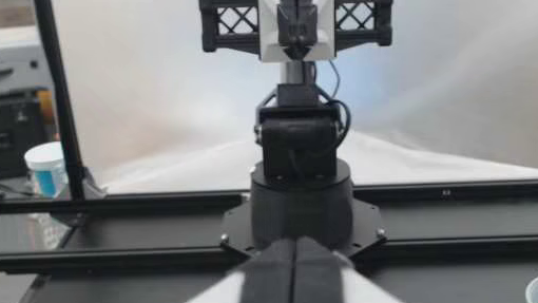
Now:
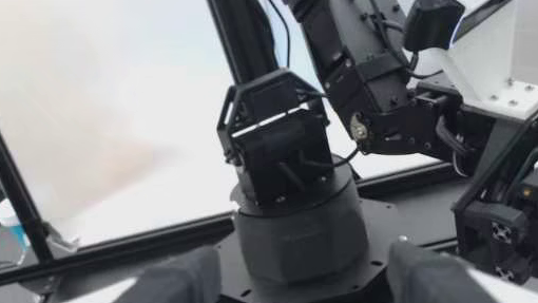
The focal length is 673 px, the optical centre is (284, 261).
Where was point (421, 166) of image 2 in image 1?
[404, 184]
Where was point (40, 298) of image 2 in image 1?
[68, 228]
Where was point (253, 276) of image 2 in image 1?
[254, 236]
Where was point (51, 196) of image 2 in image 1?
[93, 146]
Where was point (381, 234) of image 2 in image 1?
[363, 226]
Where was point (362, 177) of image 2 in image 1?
[354, 184]
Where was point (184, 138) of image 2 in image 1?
[214, 121]
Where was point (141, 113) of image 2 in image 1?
[185, 93]
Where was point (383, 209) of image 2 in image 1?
[368, 209]
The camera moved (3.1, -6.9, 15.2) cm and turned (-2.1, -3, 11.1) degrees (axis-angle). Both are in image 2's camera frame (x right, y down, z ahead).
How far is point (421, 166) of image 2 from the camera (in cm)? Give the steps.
Match in image 1: (404, 184)
Lens distortion: small
Corrected for the turn = (404, 184) rotated by (2.1, 3, -11.1) degrees = (421, 133)
Parallax in y = 133 − 166 = -33 px
Pixels from centre = 133 − 261 = -128 px
Depth = (focal length × move down − pixels from centre × move ahead) ÷ parallax = (673 × (-6.9) − (-128) × 15.2) ÷ (-33) = (-4643.7 − (-1945.6)) ÷ (-33) = -2698.1 ÷ (-33) = 81.8 cm
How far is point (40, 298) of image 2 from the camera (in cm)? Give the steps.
Match in image 1: (68, 228)
Lens distortion: small
Corrected for the turn = (68, 228) rotated by (2.1, 3, -11.1) degrees = (101, 242)
Parallax in x = 101 − 40 = 61 px
Pixels from centre = 101 − 284 = -183 px
Depth = (focal length × move right − pixels from centre × move ahead) ÷ parallax = (673 × 3.1 − (-183) × 15.2) ÷ 61 = (2086.3 − (-2781.6)) ÷ 61 = 4867.9 ÷ 61 = 79.8 cm
